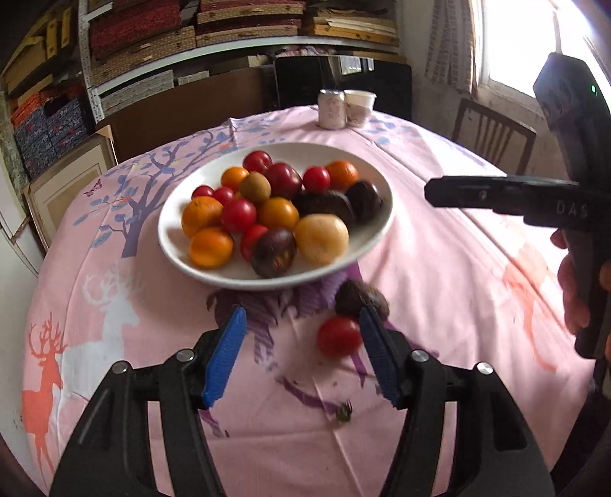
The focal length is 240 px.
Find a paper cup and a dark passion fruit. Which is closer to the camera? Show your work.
Paper cup: at (359, 102), depth ≈ 44.1 cm
Dark passion fruit: at (274, 250), depth ≈ 17.0 cm
Comparison: 17.0 < 44.1
Closer: dark passion fruit
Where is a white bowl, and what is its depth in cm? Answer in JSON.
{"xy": [319, 154], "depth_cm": 31.5}
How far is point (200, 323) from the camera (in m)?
0.17
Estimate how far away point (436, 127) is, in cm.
125.0
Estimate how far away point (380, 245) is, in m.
0.23
